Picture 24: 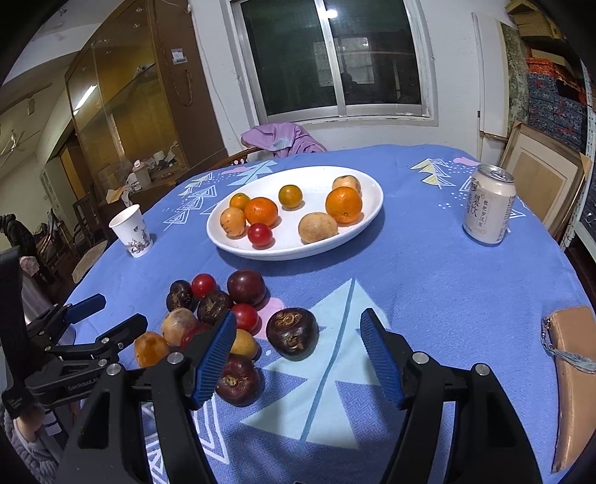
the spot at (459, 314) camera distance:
169 mm.
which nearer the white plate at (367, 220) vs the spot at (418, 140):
The white plate at (367, 220).
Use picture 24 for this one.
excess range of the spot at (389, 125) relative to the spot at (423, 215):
817 mm.
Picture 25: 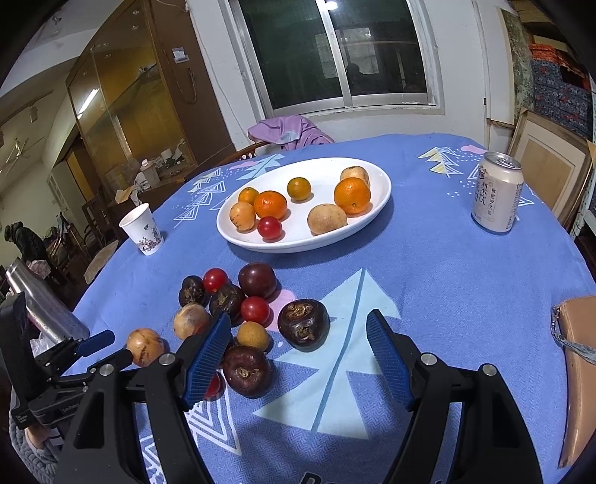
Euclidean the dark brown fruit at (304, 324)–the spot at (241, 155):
1178 mm.
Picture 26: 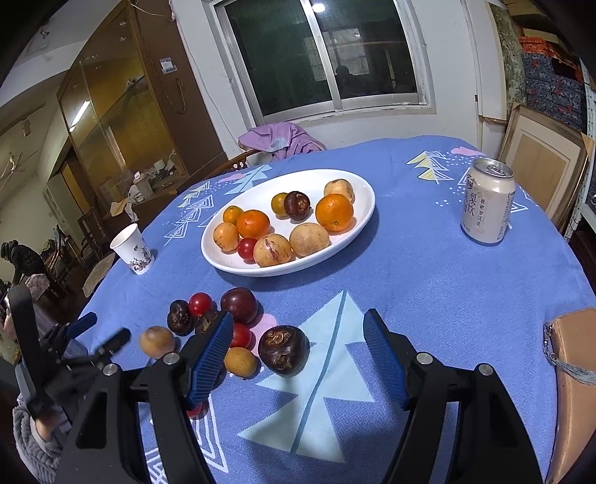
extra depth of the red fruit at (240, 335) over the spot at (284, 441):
67 mm.
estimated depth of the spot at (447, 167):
353 mm.
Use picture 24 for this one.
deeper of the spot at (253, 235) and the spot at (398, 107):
The spot at (398, 107).
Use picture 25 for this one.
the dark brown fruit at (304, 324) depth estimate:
177 mm.
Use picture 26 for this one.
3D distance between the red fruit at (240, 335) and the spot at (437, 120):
1436 mm.
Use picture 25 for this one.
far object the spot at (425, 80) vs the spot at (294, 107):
The spot at (294, 107).
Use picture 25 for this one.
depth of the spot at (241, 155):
1143 mm.
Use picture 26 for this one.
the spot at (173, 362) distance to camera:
70 mm.
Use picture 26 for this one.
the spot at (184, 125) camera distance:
1048 mm.
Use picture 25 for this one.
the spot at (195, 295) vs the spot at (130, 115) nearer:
The spot at (195, 295).
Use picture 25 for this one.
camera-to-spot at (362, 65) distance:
990 mm.
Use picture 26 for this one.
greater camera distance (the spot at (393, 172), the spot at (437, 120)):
The spot at (437, 120).
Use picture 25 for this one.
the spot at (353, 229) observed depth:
239 mm.
